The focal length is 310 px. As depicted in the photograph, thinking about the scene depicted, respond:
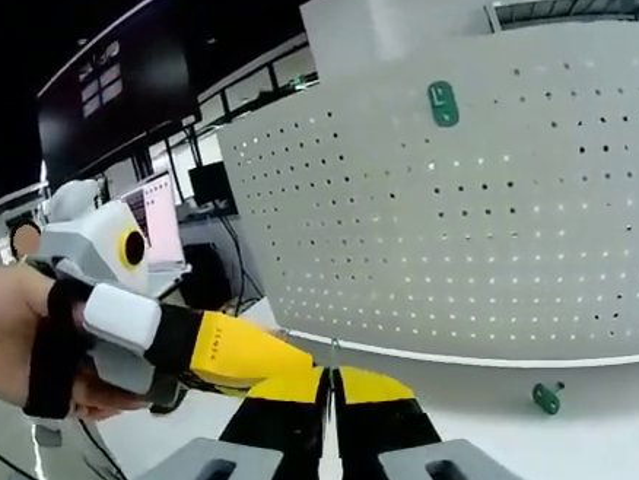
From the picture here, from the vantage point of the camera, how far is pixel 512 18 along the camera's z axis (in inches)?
61.81

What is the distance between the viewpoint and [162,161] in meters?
5.11

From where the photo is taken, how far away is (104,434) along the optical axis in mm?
331

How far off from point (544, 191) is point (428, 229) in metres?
0.13

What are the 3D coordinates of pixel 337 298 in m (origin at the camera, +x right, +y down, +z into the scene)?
(0.026, 0.084, 0.435)

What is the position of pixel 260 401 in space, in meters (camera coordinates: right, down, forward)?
(-0.017, 0.047, 0.080)

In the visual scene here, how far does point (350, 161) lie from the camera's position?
339mm

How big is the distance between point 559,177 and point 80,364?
1.219ft

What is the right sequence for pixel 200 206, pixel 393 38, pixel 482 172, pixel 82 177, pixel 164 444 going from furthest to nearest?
pixel 200 206 → pixel 393 38 → pixel 82 177 → pixel 164 444 → pixel 482 172

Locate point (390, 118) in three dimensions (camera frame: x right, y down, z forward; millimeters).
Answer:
(72, -123, 292)

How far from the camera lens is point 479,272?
0.981 feet

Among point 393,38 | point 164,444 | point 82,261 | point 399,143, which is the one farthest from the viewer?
point 393,38

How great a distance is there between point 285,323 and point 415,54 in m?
0.47

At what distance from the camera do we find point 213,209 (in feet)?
9.43

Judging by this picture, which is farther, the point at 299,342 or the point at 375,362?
the point at 299,342

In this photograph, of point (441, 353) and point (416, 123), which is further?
point (441, 353)

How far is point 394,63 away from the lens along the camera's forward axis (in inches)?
10.37

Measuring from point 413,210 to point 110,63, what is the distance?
742 millimetres

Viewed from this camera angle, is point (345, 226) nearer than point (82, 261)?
No

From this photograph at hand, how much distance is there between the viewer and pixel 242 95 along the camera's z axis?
417.5 centimetres

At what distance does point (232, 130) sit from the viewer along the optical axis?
16.95 inches

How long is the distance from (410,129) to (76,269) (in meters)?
0.30

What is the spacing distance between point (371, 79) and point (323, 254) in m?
0.23
